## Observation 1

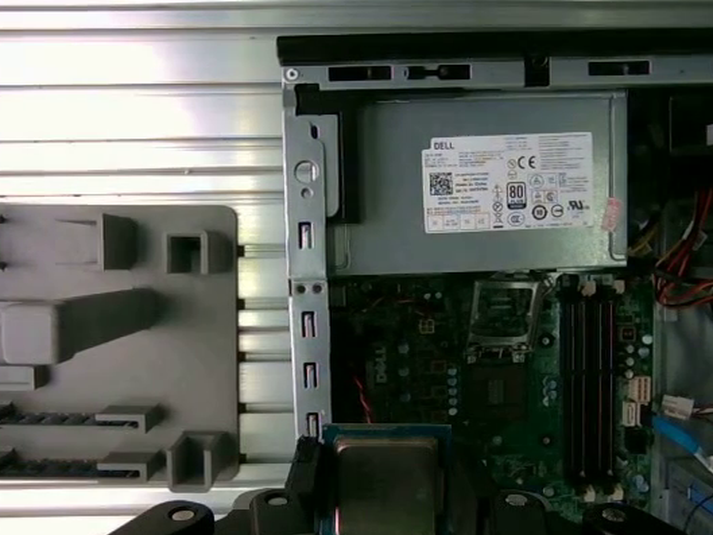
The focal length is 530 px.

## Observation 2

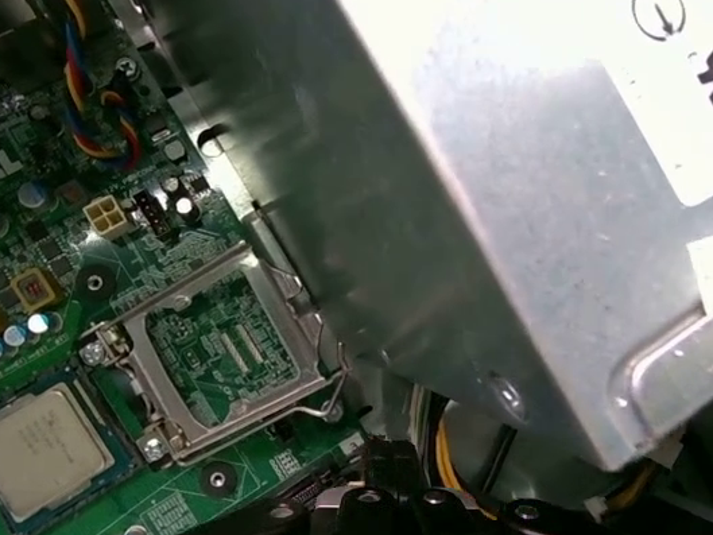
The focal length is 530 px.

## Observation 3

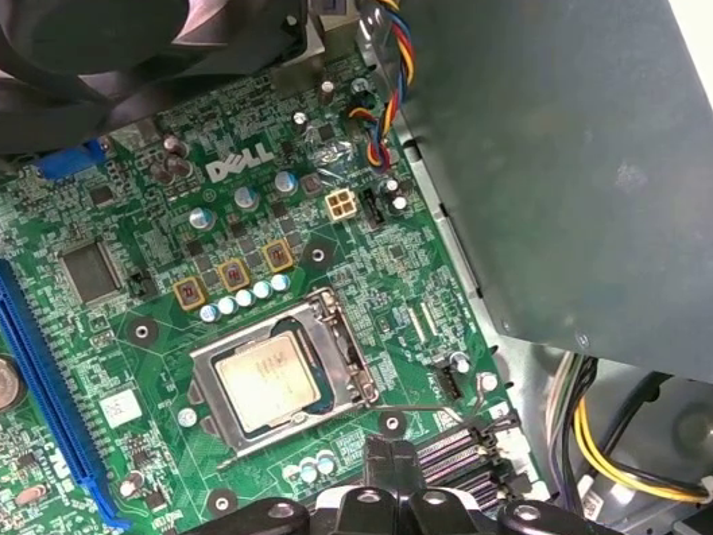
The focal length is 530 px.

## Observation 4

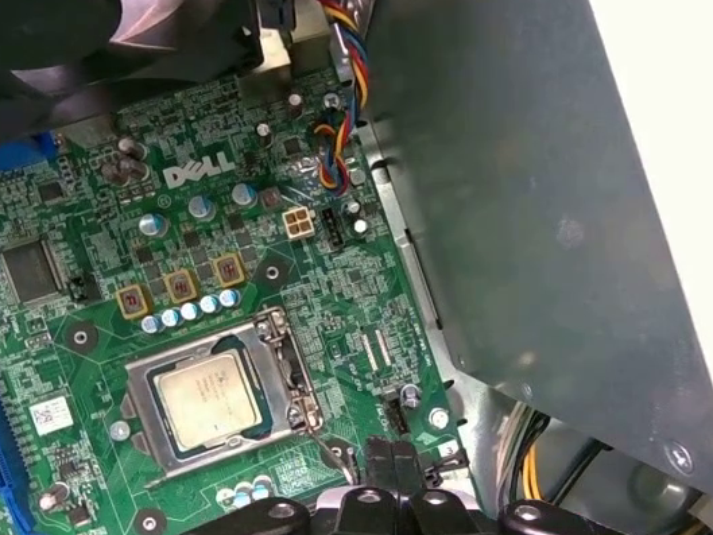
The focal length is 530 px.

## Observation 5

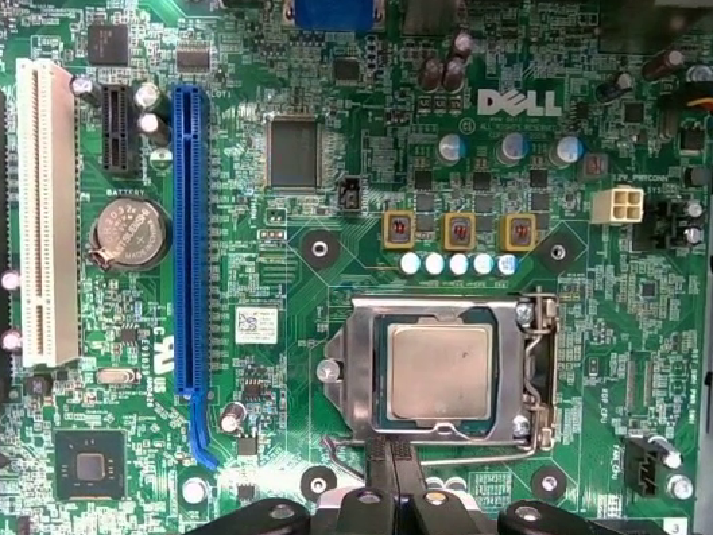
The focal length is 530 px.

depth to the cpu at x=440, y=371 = 6.4 in
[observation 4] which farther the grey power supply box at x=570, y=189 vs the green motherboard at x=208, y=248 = The green motherboard
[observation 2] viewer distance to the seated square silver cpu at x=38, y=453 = 6.3 in
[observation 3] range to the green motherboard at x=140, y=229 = 8.3 in
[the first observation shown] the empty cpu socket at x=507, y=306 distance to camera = 15.1 in
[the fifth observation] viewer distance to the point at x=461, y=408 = 6.4 in
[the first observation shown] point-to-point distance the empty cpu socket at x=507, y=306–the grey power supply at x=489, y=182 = 6.5 in
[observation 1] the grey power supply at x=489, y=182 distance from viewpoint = 9.5 in
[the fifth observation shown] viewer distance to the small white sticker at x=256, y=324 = 6.5 in
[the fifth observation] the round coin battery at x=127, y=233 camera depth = 6.3 in
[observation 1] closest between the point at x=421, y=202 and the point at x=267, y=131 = The point at x=421, y=202
